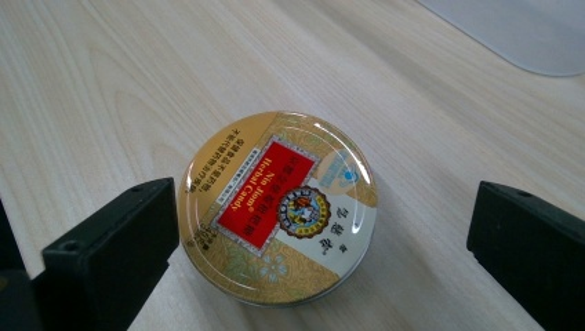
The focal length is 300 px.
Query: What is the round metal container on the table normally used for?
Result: It is normally used for holding herbal candies.
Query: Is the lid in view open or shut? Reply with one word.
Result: Shut
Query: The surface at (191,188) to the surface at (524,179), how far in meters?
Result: 0.136 m
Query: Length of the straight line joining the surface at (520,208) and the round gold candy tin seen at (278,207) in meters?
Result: 0.067 m
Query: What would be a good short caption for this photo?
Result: Herbal candy tin between gripper fingers
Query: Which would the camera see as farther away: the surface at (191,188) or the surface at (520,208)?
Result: The surface at (191,188)
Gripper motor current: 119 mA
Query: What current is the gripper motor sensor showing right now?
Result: The gripper motor current reads 119 mA.
